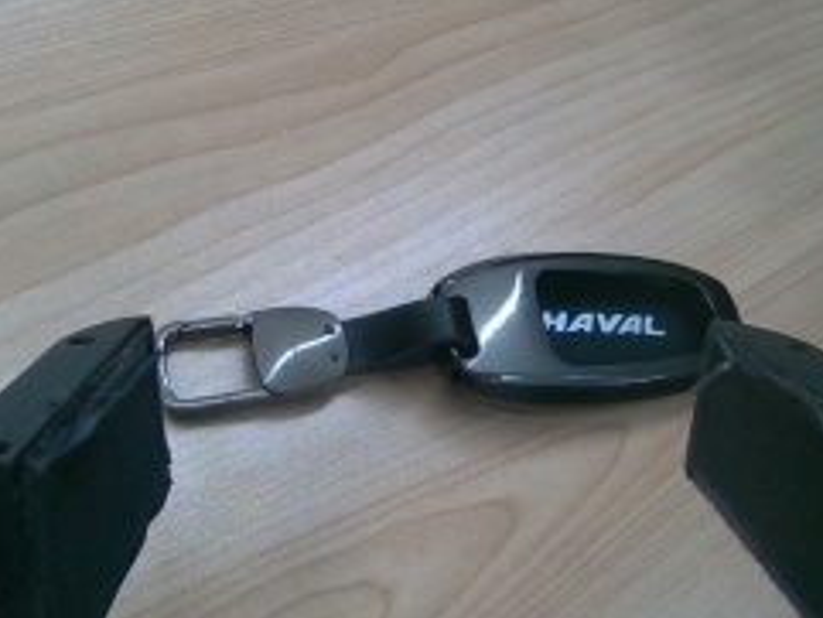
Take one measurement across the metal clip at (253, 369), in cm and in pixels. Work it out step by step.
Real size ≈ 2.0 cm
Edges: (246, 315), (258, 400)
Apparent size = √((258 - 246)² + (400 - 315)²) = 86 px
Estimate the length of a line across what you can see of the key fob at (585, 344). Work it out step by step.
Real size ≈ 3.8 cm
Edges: (585, 254), (585, 401)
Apparent size = 401 - 254 = 147 px
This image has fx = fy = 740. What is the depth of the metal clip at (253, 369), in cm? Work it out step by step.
Depth = focal length · real size / apparent size = 740 · 2.0 / 86 = 17.2 cm
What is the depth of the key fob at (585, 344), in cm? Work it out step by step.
Depth = focal length · real size / apparent size = 740 · 3.8 / 147 = 19.1 cm
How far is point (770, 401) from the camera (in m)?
0.087
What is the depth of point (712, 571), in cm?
18.3
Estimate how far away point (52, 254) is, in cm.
16.7
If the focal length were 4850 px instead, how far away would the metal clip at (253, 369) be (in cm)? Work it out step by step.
Depth = focal length · real size / apparent size = 4850 · 2.0 / 86 = 112.8 cm
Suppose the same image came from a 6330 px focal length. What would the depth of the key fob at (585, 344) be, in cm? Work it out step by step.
Depth = focal length · real size / apparent size = 6330 · 3.8 / 147 = 163.6 cm
